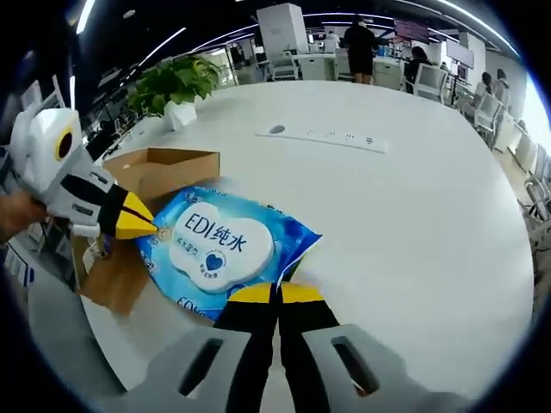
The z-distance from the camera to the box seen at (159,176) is 19.3 cm.
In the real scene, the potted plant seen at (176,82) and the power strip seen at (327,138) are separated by 54.6 cm, point to point.
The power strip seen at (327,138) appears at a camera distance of 34.8 cm.
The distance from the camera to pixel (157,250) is 14.9 cm.
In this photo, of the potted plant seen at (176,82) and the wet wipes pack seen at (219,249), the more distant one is the potted plant.
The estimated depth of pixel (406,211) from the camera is 20.2 cm.
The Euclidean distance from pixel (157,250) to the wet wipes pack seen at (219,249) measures 7.3 cm.
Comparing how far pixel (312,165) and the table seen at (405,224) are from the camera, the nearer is the table seen at (405,224).
